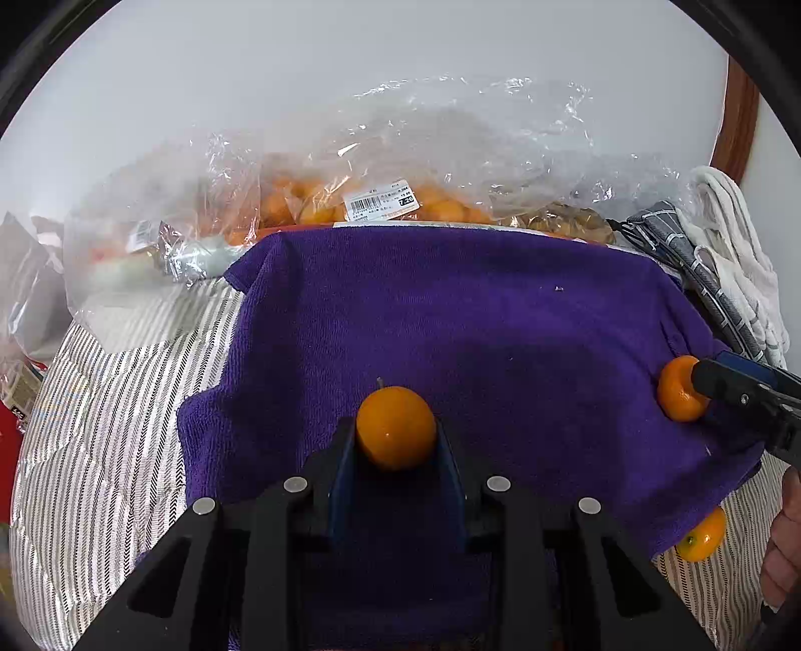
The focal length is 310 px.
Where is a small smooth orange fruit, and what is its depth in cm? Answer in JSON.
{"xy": [396, 425], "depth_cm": 10.5}
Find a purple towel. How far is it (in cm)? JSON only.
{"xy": [538, 346], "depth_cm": 16.9}
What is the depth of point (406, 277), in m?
0.191
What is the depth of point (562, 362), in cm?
16.2
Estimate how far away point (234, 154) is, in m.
0.196
